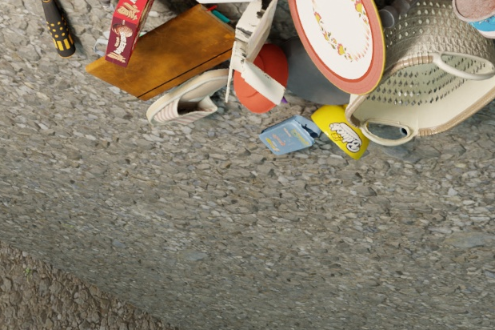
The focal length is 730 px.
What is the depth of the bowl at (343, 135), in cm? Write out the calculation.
Edges: (321, 106), (363, 153)
True size across the line of sight ≈ 11.6 cm
Apparent size = √((363 − 321)² + (153 − 106)²) = 63 px
Distance from the camera = focal length × true size / apparent size = 730 × 11.6 / 63 = 134.4 cm
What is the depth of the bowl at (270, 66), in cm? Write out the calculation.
Edges: (264, 44), (264, 113)
True size across the line of sight ≈ 11.7 cm
Apparent size = 113 − 44 = 69 px
Distance from the camera = focal length × true size / apparent size = 730 × 11.7 / 69 = 123.8 cm
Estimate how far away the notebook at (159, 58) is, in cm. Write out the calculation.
Edges: (114, 86), (227, 24)
True size across the line of sight ≈ 21.9 cm
Apparent size = √((227 − 114)² + (86 − 24)²) = 129 px
Distance from the camera = focal length × true size / apparent size = 730 × 21.9 / 129 = 123.9 cm
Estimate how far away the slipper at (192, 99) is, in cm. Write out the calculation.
Edges: (146, 117), (227, 81)
True size across the line of sight ≈ 17.3 cm
Apparent size = √((227 − 146)² + (117 − 81)²) = 89 px
Distance from the camera = focal length × true size / apparent size = 730 × 17.3 / 89 = 141.9 cm
